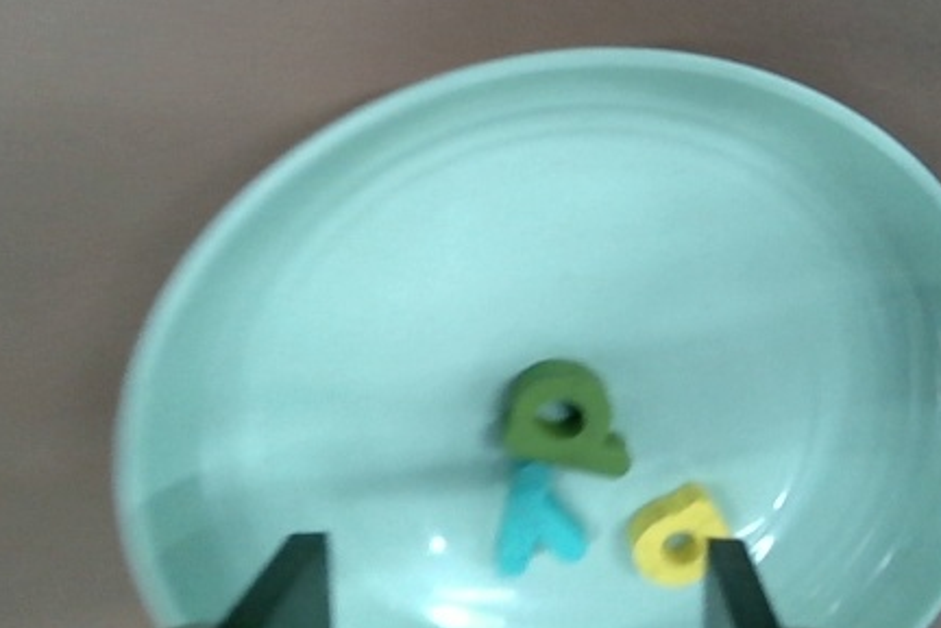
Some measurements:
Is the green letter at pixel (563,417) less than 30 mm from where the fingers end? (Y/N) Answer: N
